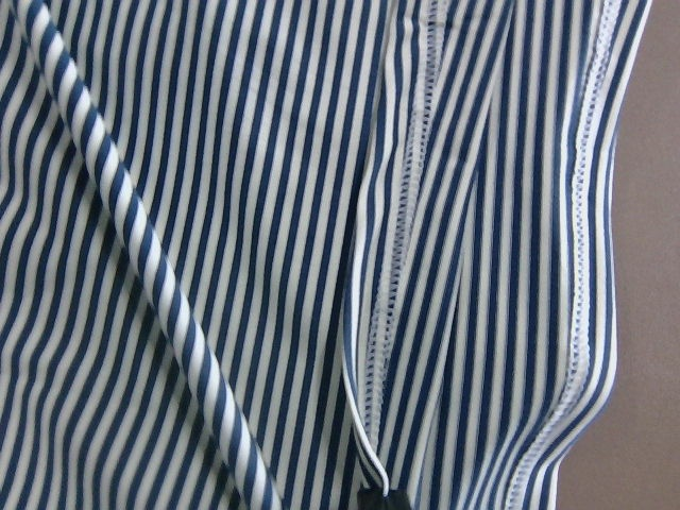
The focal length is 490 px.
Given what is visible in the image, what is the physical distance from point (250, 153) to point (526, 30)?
112 mm

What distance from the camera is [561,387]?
0.17m

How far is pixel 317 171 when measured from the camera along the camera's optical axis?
18.0 cm

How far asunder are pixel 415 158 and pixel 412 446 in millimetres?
101

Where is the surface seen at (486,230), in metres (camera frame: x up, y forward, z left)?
(0.008, 0.175, -0.052)

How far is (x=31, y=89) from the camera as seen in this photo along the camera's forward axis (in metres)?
0.19

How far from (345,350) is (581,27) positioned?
14.7 centimetres

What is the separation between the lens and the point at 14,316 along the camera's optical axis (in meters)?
0.18

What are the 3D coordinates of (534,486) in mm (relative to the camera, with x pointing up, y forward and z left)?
(-82, 172, -68)

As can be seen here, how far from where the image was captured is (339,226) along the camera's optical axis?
0.582 feet

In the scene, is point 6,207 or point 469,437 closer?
point 469,437

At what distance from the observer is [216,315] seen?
177 mm

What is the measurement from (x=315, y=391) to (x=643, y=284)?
12.8cm

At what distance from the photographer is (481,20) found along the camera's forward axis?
0.599 ft

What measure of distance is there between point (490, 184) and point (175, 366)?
0.13 metres

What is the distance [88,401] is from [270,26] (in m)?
0.15

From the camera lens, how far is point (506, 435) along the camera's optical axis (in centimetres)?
16.6

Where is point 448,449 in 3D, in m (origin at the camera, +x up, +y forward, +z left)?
(-0.066, 0.165, -0.036)

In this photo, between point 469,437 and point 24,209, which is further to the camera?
point 24,209

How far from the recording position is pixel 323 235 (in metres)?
0.18
